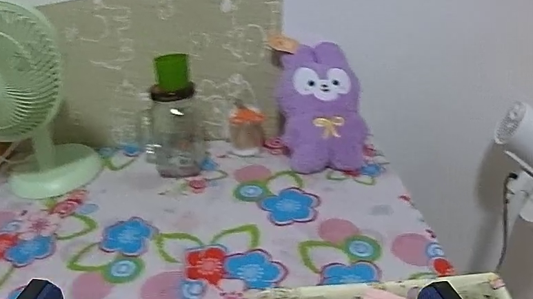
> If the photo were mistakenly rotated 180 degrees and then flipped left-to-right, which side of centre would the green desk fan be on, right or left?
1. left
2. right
1.
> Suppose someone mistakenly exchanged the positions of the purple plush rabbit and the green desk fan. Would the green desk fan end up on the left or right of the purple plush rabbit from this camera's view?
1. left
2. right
2.
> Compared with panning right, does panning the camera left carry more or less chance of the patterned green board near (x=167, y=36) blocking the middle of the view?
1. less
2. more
2.
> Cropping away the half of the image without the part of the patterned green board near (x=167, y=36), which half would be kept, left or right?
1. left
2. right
1.
